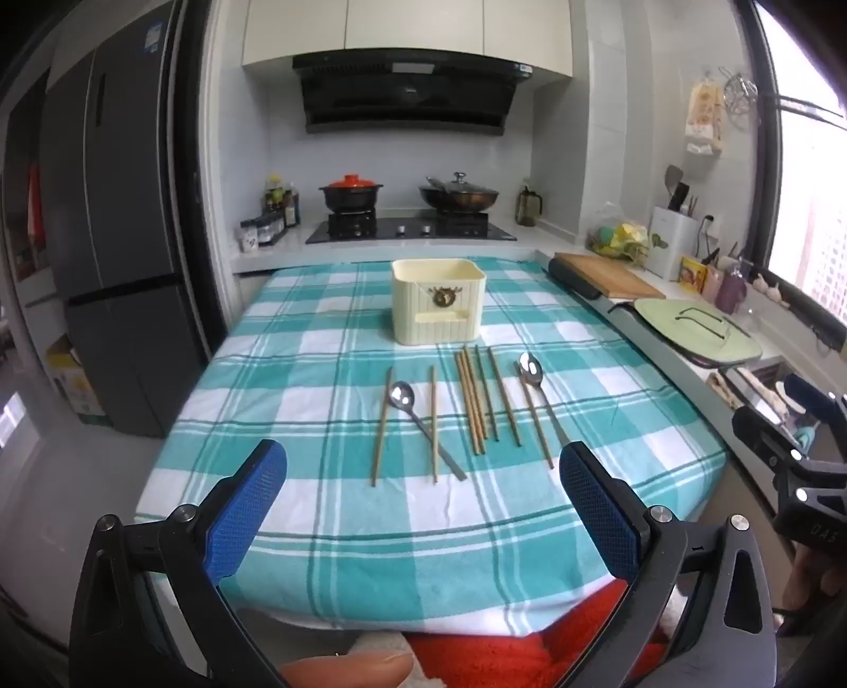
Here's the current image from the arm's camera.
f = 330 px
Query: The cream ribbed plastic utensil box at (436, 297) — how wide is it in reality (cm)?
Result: approx. 15.9 cm
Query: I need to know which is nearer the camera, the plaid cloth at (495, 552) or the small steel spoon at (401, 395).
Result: the plaid cloth
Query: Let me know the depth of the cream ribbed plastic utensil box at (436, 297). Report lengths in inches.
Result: approx. 21.5 in
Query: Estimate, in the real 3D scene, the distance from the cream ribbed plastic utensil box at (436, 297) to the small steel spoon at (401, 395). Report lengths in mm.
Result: approx. 182 mm
